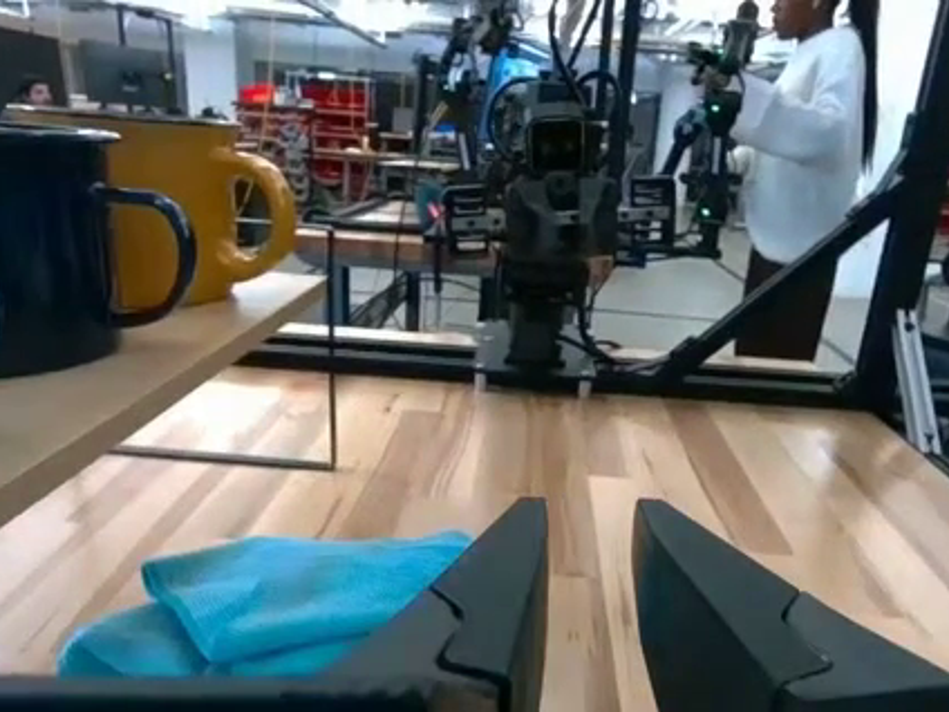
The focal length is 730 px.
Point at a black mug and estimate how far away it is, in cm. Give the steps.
Pixel: (30, 169)
Edge pixels: (7, 124), (108, 352)
Size in pixels = sqrt((108 - 7)**2 + (352 - 124)**2) = 249 px
True size ~ 9.2 cm
Depth = focal length * true size / size in pixels = 730 * 9.2 / 249 = 27.0 cm
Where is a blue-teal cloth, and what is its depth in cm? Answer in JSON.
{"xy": [269, 603], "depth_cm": 32.3}
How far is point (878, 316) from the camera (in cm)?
74.8
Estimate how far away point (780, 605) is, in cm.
7.2
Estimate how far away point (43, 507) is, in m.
0.466
